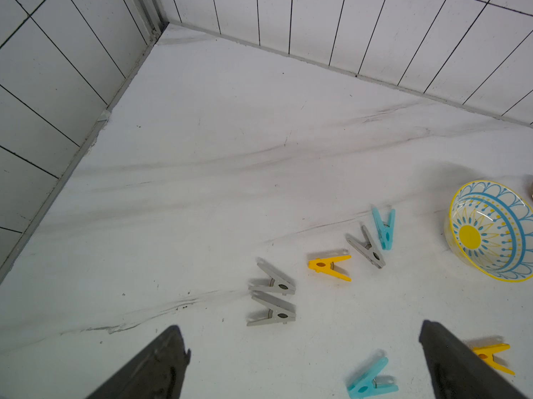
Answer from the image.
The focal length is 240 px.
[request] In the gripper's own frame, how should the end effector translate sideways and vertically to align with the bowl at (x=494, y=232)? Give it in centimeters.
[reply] 27.8 cm to the right, then 10.6 cm down.
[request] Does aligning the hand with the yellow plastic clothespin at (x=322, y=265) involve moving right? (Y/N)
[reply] Y.
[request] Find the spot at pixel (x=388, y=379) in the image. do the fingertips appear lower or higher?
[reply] Higher.
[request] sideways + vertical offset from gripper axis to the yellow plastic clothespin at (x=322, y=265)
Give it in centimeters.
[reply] 3.4 cm to the right, then 12.3 cm down.
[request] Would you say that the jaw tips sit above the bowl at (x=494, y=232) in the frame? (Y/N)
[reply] N.
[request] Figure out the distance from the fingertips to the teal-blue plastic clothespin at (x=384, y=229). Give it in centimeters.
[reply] 26.3 cm.
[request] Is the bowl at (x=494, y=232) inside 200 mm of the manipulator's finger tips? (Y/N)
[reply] N.
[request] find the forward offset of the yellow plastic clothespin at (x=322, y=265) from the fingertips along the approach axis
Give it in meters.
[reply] 0.174 m.
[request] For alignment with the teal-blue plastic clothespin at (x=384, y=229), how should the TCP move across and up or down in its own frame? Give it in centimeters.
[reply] 12.1 cm to the right, then 9.8 cm down.
